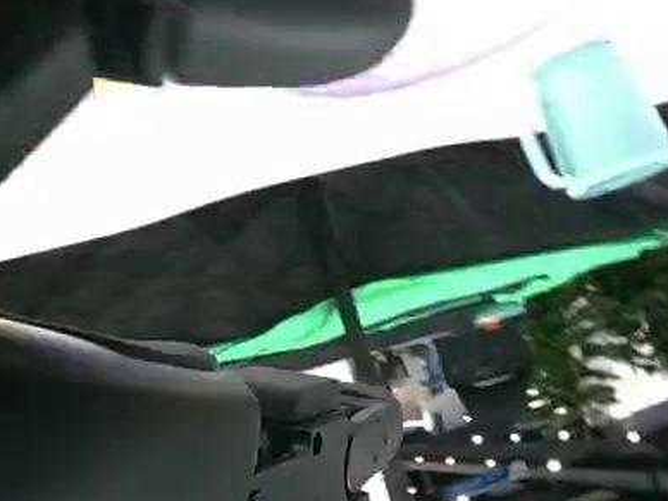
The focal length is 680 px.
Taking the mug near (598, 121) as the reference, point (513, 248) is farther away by 508 millimetres.
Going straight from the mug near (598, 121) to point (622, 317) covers 3709 millimetres.
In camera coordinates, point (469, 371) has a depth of 3234 millimetres.
